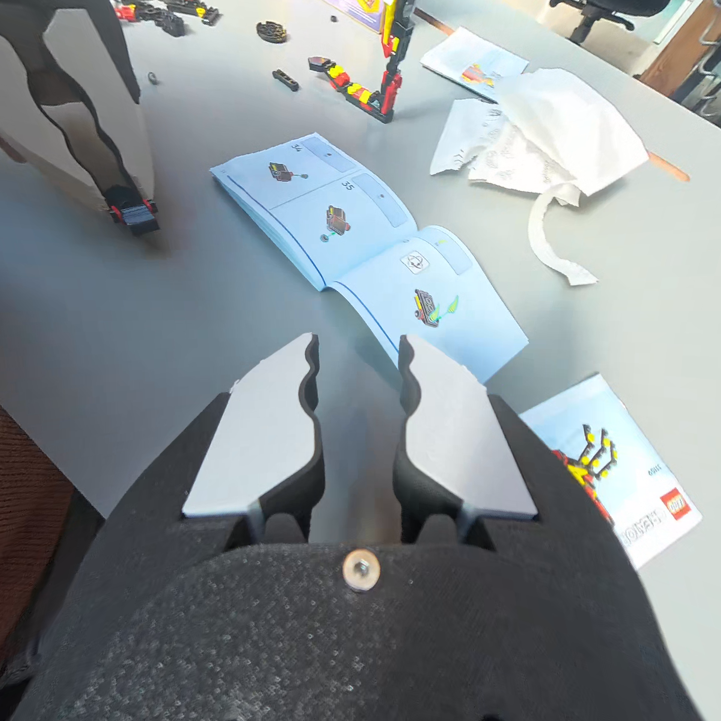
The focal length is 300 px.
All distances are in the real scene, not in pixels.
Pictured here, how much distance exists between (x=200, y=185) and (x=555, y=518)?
289 mm

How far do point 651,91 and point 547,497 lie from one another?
65.1 centimetres

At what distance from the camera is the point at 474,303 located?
0.215 meters

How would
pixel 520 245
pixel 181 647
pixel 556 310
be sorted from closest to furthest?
1. pixel 181 647
2. pixel 556 310
3. pixel 520 245

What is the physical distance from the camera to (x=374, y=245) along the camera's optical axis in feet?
0.744

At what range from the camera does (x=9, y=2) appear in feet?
0.493

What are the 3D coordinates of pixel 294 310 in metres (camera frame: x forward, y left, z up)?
(0.205, 0.045, 0.034)

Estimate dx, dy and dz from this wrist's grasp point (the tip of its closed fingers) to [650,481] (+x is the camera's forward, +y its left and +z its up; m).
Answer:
(0.052, -0.188, -0.088)

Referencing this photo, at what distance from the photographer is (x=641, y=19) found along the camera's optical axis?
234.2 cm

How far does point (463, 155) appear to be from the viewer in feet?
0.929

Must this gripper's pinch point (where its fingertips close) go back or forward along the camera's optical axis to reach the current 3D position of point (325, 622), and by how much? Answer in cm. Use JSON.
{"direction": "back", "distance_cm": 10.0}

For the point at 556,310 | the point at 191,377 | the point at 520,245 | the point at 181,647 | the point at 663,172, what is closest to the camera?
the point at 181,647

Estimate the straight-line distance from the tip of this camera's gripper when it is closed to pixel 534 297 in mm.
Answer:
178

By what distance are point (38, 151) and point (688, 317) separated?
472mm

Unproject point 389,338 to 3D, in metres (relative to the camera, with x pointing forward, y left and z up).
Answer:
(0.189, -0.018, 0.014)

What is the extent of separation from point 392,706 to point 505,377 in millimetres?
202

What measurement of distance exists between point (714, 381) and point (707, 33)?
94.72 inches

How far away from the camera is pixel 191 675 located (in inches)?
1.54

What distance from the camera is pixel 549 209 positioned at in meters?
0.289

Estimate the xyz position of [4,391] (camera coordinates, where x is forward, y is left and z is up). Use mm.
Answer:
(159, 187, -17)

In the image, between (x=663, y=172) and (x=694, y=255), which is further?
(x=663, y=172)

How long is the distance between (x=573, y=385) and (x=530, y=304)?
69 mm

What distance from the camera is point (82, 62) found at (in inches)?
6.44

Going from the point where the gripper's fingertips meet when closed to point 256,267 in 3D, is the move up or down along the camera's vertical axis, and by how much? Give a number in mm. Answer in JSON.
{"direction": "up", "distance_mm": 55}

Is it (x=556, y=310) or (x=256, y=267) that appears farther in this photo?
(x=556, y=310)

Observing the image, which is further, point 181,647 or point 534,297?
point 534,297

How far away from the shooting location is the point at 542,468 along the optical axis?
2.80 inches
